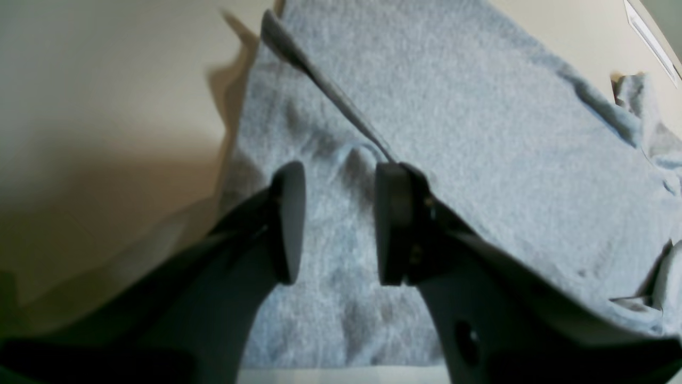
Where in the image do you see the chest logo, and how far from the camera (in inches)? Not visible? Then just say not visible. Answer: not visible
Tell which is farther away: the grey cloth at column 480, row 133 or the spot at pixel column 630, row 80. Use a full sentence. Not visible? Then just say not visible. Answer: Measured from the camera, the farther of the grey cloth at column 480, row 133 and the spot at pixel column 630, row 80 is the spot at pixel column 630, row 80.
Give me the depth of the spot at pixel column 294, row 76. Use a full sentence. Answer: The distance between the lens and the spot at pixel column 294, row 76 is 6.7 in.
